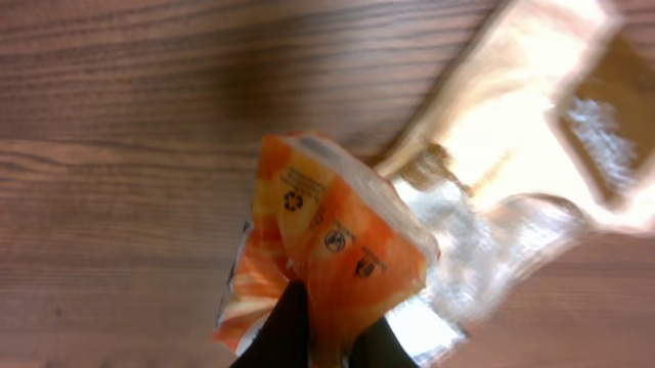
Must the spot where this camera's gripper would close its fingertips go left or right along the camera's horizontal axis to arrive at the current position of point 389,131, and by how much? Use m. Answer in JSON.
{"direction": "right", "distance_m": 0.033}

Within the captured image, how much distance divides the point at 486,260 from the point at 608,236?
3.77 inches

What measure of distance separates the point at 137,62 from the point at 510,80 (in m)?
0.173

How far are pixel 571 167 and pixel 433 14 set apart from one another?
95 mm

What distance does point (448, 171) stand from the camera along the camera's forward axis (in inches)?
6.09

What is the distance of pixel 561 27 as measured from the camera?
151 millimetres

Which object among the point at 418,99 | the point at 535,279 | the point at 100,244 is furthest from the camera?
the point at 535,279

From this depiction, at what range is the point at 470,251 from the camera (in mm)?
176

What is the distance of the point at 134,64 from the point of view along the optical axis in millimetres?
157

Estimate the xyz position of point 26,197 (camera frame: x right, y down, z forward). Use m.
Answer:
(-0.168, 0.007, 0.183)

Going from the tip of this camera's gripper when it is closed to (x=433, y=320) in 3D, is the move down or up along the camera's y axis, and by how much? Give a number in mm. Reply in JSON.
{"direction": "down", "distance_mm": 43}

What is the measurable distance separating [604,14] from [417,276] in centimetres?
16.7

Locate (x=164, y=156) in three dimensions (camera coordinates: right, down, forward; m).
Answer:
(-0.088, -0.015, 0.176)

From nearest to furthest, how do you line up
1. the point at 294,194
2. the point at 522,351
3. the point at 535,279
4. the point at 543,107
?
the point at 294,194 → the point at 543,107 → the point at 535,279 → the point at 522,351

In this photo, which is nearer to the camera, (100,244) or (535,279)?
(100,244)

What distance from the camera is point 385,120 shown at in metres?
0.172

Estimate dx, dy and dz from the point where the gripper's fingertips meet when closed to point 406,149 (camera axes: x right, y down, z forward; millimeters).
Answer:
(39, -51, 67)

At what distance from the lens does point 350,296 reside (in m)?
0.072

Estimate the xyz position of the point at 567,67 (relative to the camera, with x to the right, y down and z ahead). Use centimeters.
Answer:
(10.8, -5.3, 14.9)

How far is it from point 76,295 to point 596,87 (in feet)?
1.028

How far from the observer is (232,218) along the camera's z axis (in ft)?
0.631

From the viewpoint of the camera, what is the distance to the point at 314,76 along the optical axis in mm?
162

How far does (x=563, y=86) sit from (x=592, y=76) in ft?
0.052

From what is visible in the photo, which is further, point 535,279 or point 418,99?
point 535,279

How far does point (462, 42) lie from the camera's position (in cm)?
15.8

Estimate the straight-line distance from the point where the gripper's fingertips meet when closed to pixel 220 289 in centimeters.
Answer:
14.0

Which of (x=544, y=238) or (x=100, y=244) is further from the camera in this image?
(x=100, y=244)
